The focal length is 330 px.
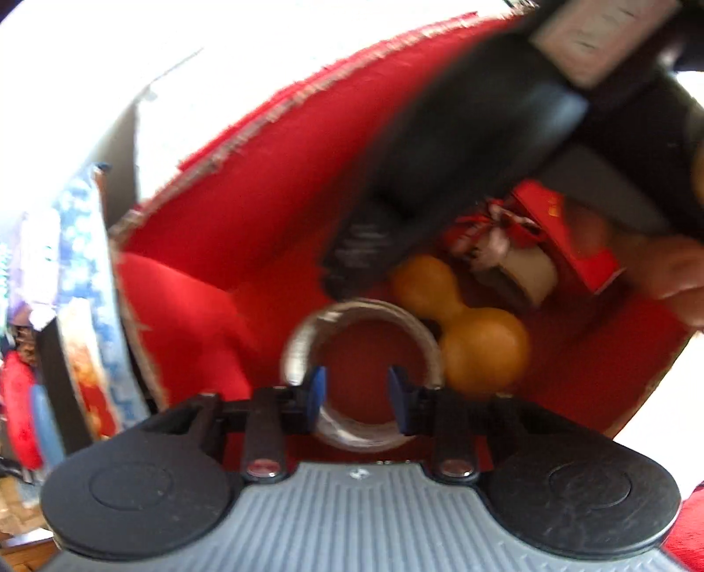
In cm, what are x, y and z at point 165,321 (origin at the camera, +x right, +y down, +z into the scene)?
(-9.8, 1.4, 14.1)

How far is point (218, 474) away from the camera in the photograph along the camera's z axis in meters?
0.054

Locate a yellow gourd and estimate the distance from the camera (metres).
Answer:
(467, 335), 0.186 metres

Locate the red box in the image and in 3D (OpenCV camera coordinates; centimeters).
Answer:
(247, 207), at (-6.9, -5.1, 18.3)

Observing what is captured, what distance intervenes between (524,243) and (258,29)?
0.436 m

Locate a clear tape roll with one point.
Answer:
[365, 374]

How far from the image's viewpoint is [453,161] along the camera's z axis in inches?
2.35

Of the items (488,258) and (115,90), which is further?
(115,90)

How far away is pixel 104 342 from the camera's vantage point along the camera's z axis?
282 mm

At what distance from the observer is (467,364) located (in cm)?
18.2

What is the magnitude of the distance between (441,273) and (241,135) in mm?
146

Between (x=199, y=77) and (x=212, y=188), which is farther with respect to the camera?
(x=199, y=77)

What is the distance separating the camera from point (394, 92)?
0.167 metres

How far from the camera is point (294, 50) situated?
0.313 m

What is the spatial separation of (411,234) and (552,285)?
0.585ft

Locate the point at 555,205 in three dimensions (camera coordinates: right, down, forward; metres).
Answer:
(0.137, -0.062, 0.198)

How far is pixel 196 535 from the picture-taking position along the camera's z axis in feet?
0.118

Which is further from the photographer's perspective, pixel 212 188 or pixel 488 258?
pixel 488 258

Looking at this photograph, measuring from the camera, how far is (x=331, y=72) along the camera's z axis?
0.437 feet

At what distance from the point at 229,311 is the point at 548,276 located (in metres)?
0.232
